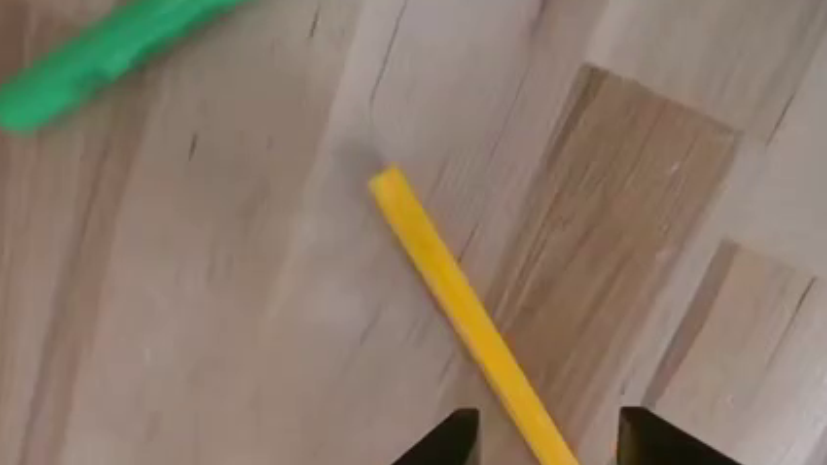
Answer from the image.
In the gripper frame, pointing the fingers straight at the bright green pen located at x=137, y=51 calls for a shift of 80 mm left and 63 mm up.
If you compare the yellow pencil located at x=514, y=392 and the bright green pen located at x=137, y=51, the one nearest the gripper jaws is the yellow pencil.
